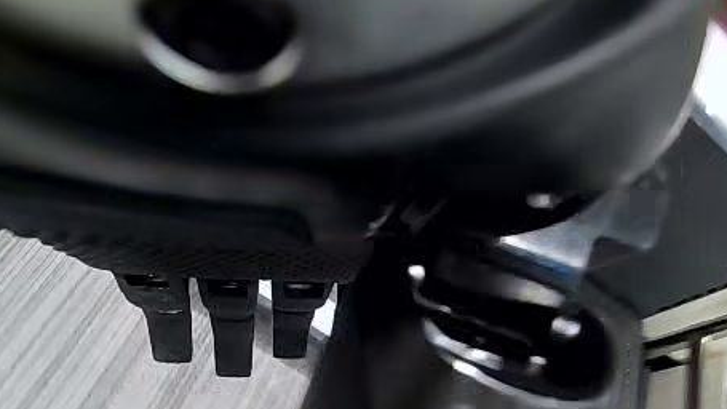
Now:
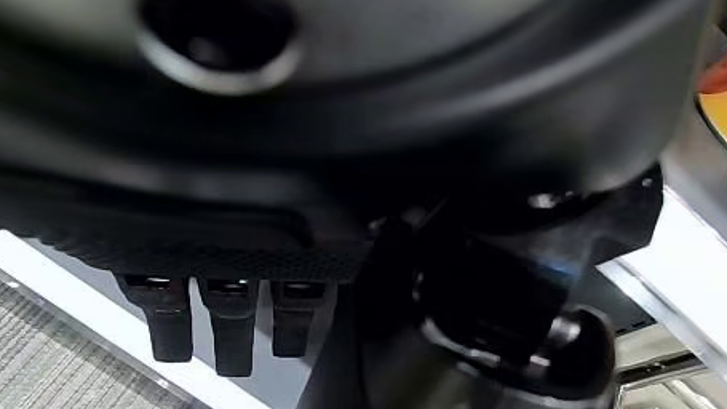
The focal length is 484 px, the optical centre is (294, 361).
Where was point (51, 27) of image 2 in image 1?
on the gripper
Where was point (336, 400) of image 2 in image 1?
on the gripper
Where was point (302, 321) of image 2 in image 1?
on the gripper
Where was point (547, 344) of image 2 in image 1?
on the gripper
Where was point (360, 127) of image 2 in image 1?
on the gripper
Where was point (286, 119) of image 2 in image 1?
on the gripper
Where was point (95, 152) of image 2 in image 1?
on the gripper
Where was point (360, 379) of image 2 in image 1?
on the gripper
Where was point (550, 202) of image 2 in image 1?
on the gripper
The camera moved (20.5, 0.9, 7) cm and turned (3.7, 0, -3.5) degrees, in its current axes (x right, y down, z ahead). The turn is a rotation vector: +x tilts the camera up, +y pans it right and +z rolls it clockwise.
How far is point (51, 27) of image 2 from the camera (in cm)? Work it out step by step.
Match in image 1: it moves with the camera, so can't triangulate
Depth ≈ 4.5 cm
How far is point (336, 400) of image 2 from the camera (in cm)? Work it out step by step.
Match in image 1: it moves with the camera, so can't triangulate
Depth ≈ 7.5 cm
